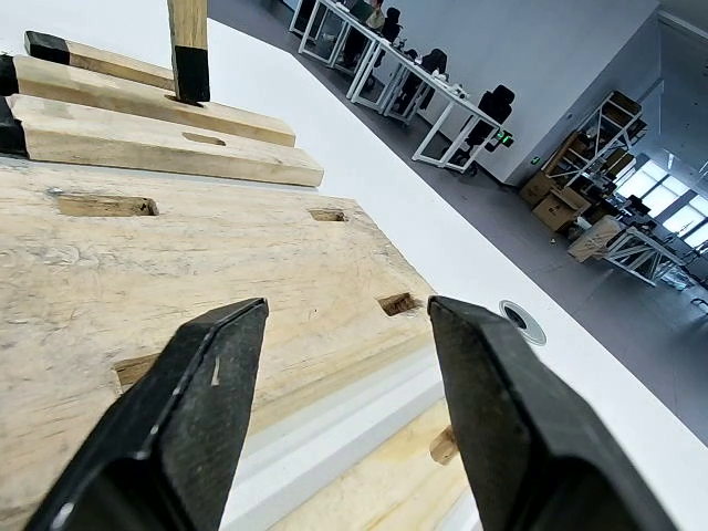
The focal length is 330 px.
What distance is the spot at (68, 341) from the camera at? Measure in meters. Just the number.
0.10
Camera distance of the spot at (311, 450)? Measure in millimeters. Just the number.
148
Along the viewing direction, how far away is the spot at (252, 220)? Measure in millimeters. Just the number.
198
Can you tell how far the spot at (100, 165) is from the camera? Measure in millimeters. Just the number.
196
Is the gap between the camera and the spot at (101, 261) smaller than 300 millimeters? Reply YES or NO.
YES.
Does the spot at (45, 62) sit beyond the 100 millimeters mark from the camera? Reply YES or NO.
YES.
